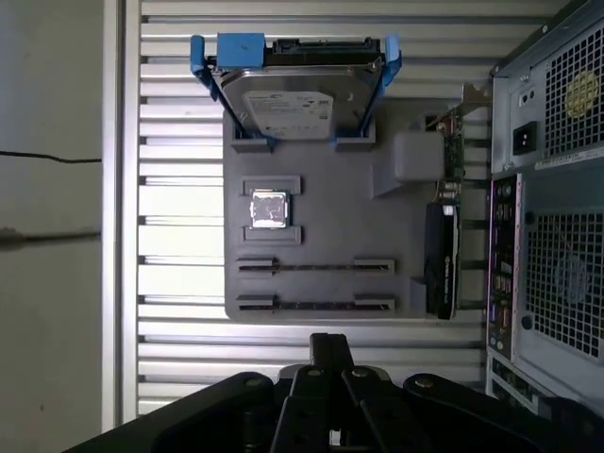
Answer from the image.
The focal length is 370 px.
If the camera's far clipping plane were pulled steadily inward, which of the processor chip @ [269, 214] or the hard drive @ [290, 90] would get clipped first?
the processor chip
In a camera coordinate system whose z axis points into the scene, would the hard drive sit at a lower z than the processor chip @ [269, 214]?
yes
